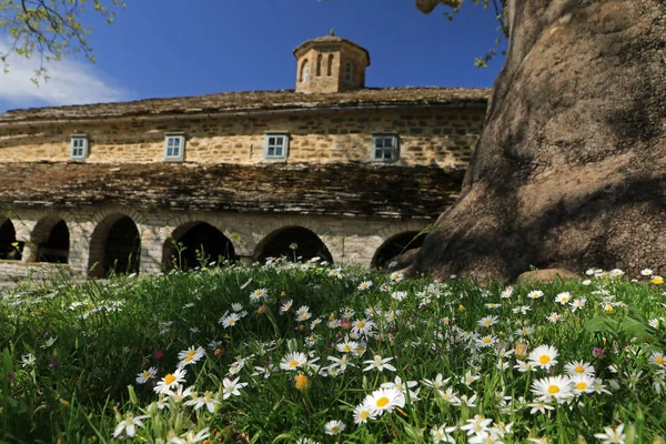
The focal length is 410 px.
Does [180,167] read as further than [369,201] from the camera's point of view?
Yes

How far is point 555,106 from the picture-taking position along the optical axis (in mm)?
4703

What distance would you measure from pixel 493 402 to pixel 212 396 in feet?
2.90

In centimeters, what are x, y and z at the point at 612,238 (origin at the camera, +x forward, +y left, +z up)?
(369, -250, -14)

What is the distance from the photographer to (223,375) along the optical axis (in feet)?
5.33

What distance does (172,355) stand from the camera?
1940 mm

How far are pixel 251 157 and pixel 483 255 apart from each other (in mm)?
10514

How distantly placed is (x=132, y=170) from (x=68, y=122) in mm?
3818

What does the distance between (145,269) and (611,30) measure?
11.5m

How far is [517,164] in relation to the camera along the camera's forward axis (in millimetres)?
4828

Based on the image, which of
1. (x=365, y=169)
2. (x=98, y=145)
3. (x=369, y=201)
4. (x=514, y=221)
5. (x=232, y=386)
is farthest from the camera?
(x=98, y=145)

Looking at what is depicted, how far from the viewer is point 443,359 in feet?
4.69

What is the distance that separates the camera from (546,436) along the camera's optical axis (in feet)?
3.45

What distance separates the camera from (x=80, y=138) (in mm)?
15227

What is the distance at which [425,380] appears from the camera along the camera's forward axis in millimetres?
1210

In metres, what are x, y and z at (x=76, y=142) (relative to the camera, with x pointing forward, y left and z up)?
(15.31, 9.54, 2.95)

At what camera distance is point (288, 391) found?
1.37 m

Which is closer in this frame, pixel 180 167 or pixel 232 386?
pixel 232 386

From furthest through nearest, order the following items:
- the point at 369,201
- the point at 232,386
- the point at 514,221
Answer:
the point at 369,201 > the point at 514,221 > the point at 232,386

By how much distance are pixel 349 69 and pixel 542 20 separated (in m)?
13.9

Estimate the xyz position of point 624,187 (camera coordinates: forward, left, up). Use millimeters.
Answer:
(3852, -2722, 327)

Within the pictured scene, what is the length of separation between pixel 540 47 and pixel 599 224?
8.73ft

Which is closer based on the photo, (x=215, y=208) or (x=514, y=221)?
(x=514, y=221)
